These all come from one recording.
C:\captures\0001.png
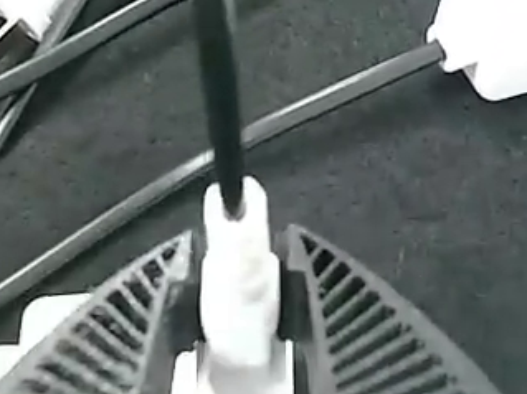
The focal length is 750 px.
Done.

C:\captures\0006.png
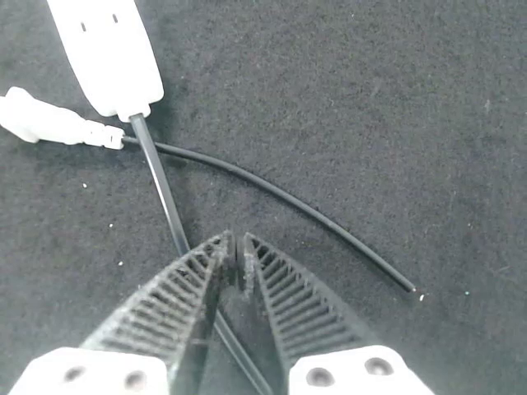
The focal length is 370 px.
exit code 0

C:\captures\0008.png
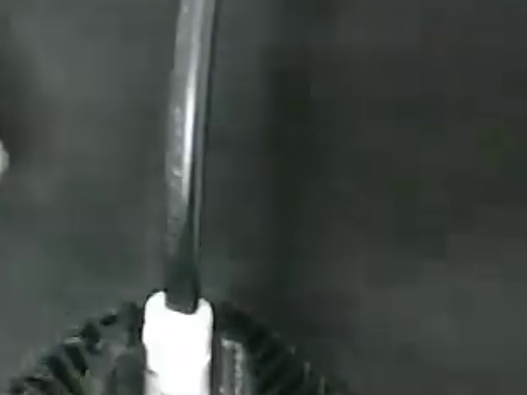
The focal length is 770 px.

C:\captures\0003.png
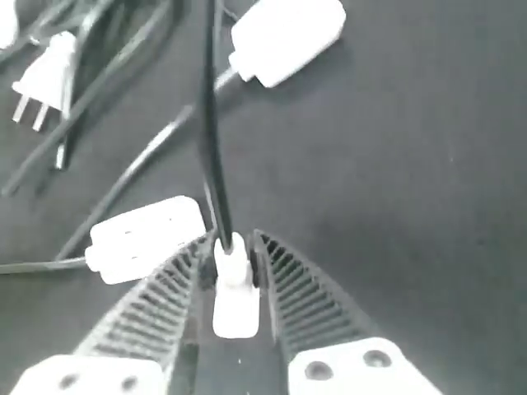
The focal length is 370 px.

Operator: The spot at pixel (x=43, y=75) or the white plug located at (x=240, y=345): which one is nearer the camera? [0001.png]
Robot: Measured from the camera, the closer of the spot at pixel (x=43, y=75) and the white plug located at (x=240, y=345) is the white plug located at (x=240, y=345).
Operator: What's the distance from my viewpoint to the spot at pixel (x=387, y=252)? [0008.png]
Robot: Looking through the camera, the spot at pixel (x=387, y=252) is about 0.140 m away.
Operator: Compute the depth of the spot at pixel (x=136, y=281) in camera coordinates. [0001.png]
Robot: The photo places the spot at pixel (x=136, y=281) at a depth of 0.117 m.
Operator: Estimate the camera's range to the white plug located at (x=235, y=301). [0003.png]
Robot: The depth of the white plug located at (x=235, y=301) is 0.127 m.
